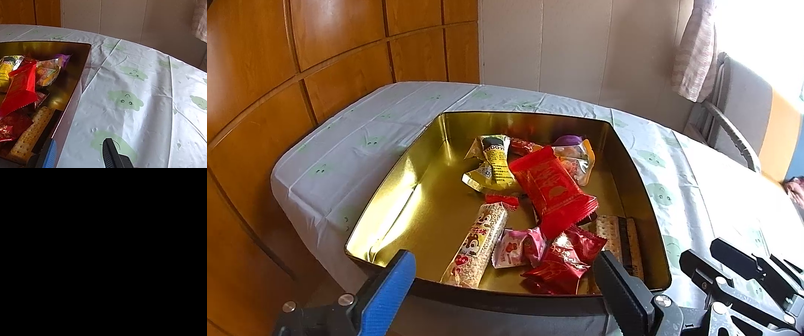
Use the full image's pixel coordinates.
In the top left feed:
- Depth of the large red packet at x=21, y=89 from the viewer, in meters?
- about 0.200 meters
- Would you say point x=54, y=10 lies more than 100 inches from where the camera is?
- no
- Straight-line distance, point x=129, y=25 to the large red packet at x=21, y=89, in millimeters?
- about 1272 millimeters
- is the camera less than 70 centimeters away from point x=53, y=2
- no
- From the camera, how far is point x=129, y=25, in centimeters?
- about 130.0 centimeters
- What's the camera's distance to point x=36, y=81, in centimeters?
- about 23.9 centimeters
